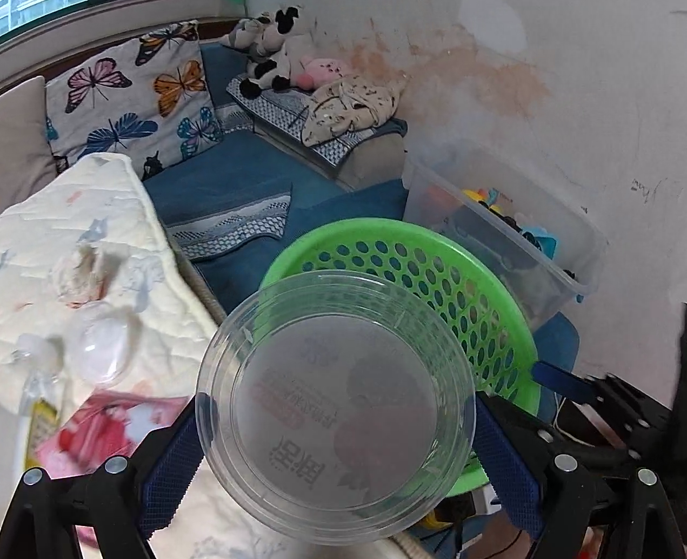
Compared with the green basket at (496, 316), the spot at (507, 86) is farther from the lens by 0.325m.
Compared with the pink packet at (96, 427), the spot at (374, 148) is farther from the lens by 0.750m.
Compared with the spot at (330, 491), the spot at (218, 537) is farther from the lens by 0.055m.
Compared with the spot at (452, 104), the spot at (269, 130) is farther from the lens by 0.286m.
The depth of the spot at (280, 133) is 1.032m.
The distance of the green basket at (496, 316) from the pink packet at (96, 427) is about 0.371m.
